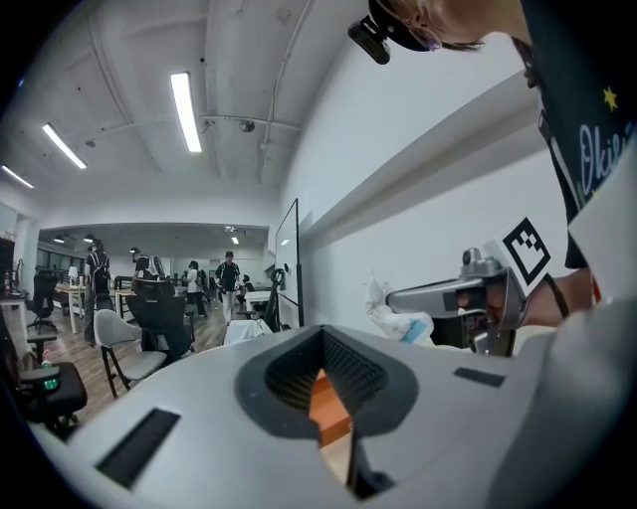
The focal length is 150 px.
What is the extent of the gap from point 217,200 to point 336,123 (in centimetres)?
274.1

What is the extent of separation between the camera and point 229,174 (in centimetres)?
262.7

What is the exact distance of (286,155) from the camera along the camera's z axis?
222.4 cm

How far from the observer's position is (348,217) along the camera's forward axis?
1048mm

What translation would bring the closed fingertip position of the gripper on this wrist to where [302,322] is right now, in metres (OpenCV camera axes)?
(-0.141, 0.464, 0.951)

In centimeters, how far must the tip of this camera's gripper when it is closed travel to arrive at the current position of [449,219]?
62.1

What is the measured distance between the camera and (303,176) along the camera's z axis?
1.555 meters

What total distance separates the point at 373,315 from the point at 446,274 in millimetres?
518

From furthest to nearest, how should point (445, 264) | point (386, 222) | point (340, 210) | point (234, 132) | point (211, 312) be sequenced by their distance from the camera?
point (211, 312)
point (234, 132)
point (340, 210)
point (386, 222)
point (445, 264)

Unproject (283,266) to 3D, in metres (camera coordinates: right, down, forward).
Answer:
(-0.413, 0.149, 1.655)

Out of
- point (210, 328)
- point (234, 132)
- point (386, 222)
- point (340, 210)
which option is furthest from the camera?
point (210, 328)

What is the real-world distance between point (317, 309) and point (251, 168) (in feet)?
9.373

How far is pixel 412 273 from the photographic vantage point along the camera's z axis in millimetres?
609

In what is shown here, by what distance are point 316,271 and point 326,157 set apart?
3.533 ft

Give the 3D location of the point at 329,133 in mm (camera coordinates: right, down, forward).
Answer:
(78, -934, 983)

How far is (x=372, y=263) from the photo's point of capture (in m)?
0.840

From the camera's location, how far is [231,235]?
4543mm

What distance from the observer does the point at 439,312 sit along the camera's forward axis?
0.120 metres

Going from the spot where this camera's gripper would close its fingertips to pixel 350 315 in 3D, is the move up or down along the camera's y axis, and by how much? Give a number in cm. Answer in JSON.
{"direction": "down", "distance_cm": 38.6}

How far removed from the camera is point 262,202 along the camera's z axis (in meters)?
2.943

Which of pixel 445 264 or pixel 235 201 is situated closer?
pixel 445 264

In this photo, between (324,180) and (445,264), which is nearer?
(445,264)

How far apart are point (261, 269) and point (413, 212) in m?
5.136

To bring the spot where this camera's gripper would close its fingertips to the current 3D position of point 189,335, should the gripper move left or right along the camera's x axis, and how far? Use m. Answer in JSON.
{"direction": "left", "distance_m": 1.308}

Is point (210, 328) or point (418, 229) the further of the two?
point (210, 328)

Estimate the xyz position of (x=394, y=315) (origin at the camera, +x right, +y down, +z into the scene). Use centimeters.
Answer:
(8.1, 6.7, 14.6)

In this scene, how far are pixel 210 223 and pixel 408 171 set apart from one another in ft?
10.306
